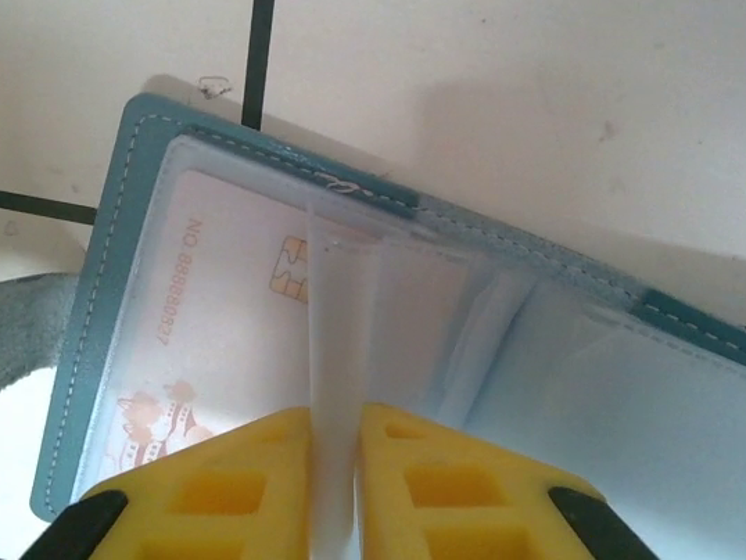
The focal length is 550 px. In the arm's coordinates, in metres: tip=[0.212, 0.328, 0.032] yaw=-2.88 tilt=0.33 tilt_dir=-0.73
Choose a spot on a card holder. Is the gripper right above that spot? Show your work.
Card holder: at (519, 341)
Going straight down, the gripper lands at: (336, 429)
Offset right in the image ≈ 0.031 m
Offset up in the image ≈ 0.012 m
Image right, in the arm's axes = (cos(yaw), sin(yaw)) = (cos(-2.88), sin(-2.88)) = (-0.966, -0.259)
Image up, in the arm's axes = (-sin(yaw), cos(yaw)) = (0.259, -0.966)
Move = offset right × image right + offset up × image up = 0.031 × (-0.966, -0.259) + 0.012 × (0.259, -0.966) = (-0.027, -0.020) m
New position = tip + move = (0.212, 0.328) + (-0.027, -0.020) = (0.185, 0.308) m
Length of the move = √((-0.027)² + (-0.020)²) = 0.034 m
Lined up (within 0.02 m)? 0.034 ≥ 0.02, so no
